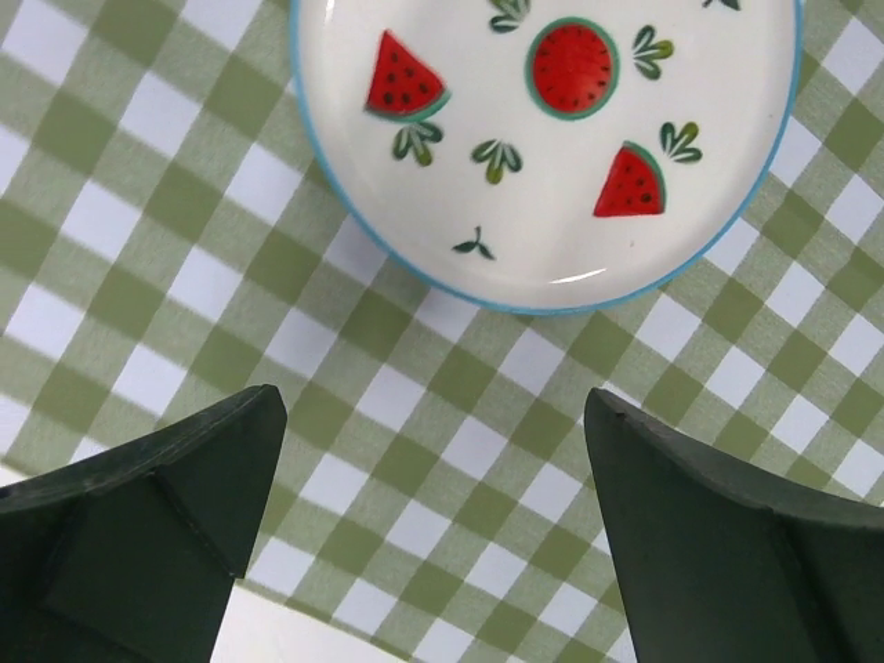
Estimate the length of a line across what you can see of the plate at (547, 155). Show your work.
Actual size ≈ 19.4 cm
Opposite edges: (318, 157), (771, 157)
Apparent size = 771 − 318 = 453 px
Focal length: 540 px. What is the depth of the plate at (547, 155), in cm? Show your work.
Distance from the camera = focal length × actual size / apparent size = 540 × 19.4 / 453 = 23.1 cm
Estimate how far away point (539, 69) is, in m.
0.222
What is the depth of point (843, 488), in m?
0.292
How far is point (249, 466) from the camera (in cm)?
12.4
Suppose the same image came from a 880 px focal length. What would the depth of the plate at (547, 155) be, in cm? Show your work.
Distance from the camera = focal length × actual size / apparent size = 880 × 19.4 / 453 = 37.7 cm
